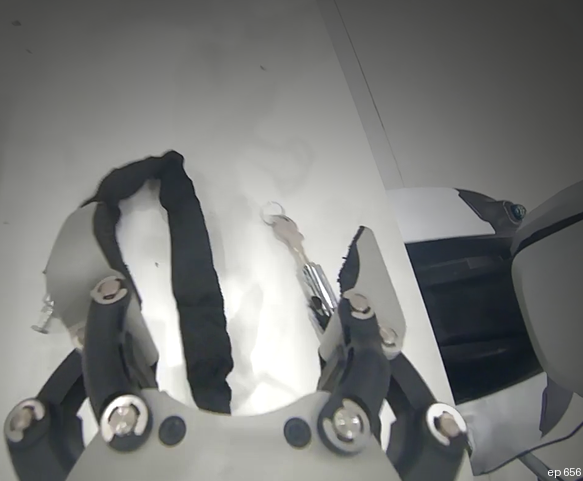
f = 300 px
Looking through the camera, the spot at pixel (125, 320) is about 7.2 cm away.
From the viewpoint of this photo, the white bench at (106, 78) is 23.8 cm away.
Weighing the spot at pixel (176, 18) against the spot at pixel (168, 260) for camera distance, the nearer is the spot at pixel (168, 260).
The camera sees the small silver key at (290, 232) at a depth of 26.1 cm.
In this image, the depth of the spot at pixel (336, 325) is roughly 8.8 cm.
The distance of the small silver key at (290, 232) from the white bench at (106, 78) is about 22.4 cm.
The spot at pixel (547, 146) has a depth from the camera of 180.8 cm.
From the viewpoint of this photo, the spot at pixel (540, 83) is 207.2 cm away.
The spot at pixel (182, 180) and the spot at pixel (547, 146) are 225.8 cm apart.
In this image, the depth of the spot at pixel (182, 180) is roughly 21.6 cm.
